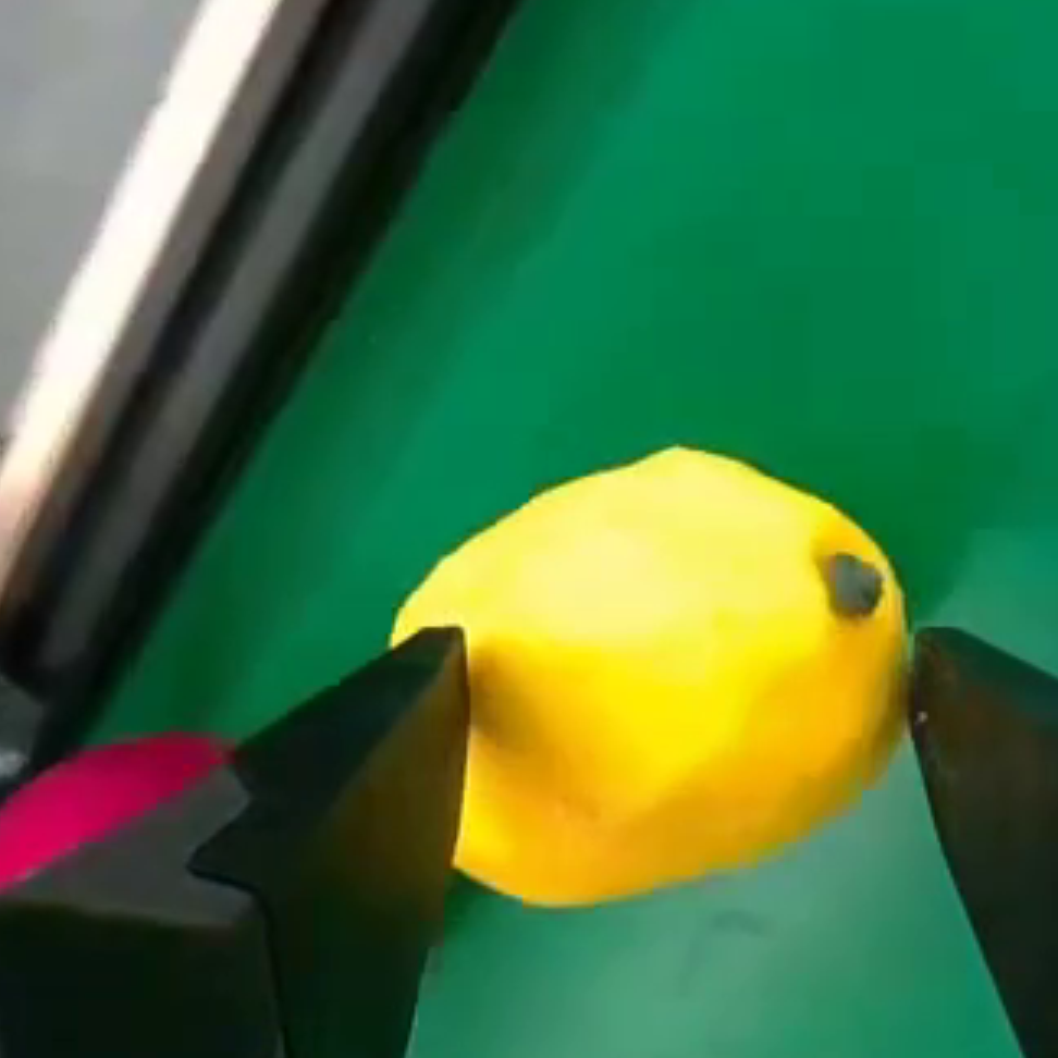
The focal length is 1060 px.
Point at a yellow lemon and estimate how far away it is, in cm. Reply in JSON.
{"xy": [667, 671], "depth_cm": 10.3}
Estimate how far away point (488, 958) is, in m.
0.176
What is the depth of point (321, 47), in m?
0.137
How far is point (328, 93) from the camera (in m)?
0.138
